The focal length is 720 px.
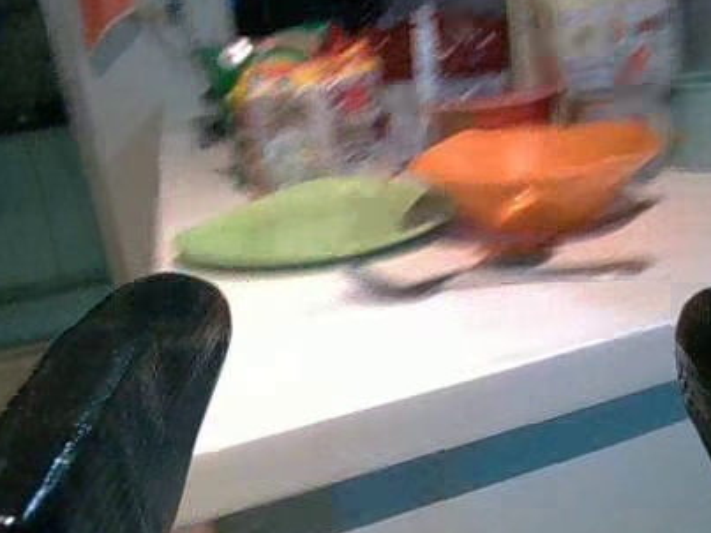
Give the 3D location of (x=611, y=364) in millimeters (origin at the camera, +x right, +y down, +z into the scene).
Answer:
(128, 49, 354)

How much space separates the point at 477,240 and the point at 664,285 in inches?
5.83

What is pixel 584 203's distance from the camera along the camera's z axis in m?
0.484

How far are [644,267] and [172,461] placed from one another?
0.402 m

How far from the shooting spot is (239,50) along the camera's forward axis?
0.782 meters

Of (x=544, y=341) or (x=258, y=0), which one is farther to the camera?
(x=258, y=0)

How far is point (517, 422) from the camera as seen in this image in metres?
0.346

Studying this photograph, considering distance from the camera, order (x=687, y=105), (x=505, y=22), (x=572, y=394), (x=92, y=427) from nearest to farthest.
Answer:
(x=92, y=427)
(x=572, y=394)
(x=687, y=105)
(x=505, y=22)

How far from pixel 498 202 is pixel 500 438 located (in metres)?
0.183

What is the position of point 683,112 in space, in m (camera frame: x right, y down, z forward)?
(0.289, -0.136, 0.614)

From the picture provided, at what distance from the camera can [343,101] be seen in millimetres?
719

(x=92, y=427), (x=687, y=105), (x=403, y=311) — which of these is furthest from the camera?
(x=687, y=105)

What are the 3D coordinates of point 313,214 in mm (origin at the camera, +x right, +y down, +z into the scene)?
(-37, -47, 653)

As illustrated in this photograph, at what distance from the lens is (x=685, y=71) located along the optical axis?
2.412 ft

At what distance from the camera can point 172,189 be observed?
0.849m

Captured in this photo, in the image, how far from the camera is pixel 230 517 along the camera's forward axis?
340 millimetres

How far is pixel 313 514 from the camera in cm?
34.9

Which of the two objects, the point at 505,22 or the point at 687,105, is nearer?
the point at 687,105

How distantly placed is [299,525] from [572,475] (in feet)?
0.488

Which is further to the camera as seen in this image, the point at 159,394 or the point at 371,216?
the point at 371,216

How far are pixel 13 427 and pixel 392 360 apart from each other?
0.304 metres

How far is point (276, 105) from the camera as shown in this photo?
2.294 ft

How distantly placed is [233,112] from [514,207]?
0.352m
